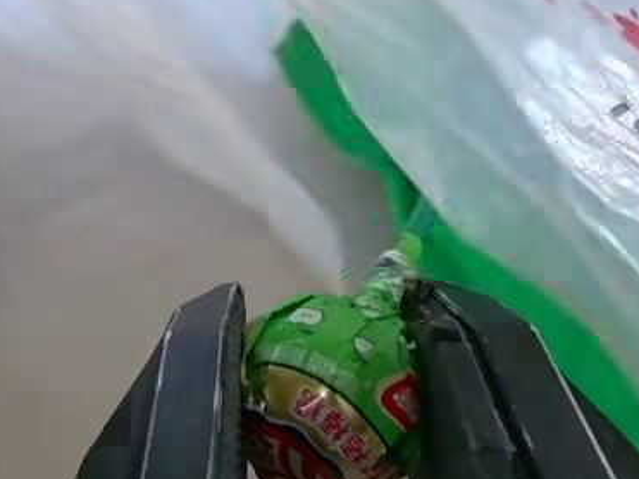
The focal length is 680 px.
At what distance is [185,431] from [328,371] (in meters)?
0.02

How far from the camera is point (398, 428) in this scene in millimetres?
76

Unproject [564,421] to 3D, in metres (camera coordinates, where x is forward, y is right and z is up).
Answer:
(0.065, 0.023, -0.017)

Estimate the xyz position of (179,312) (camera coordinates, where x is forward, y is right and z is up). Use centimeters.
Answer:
(8.4, -1.7, -0.9)

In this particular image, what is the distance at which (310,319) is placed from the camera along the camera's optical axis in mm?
84

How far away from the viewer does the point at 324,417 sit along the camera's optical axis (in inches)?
2.93

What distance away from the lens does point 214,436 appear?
6.2cm

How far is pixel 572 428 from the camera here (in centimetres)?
6.5

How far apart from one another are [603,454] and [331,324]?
3.3cm

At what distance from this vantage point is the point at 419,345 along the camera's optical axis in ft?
0.27

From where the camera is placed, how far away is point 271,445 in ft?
0.25

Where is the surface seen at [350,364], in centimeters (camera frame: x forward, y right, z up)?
(7.8, 0.3, -1.4)

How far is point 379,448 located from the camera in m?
0.07

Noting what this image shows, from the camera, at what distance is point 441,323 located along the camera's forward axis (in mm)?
81
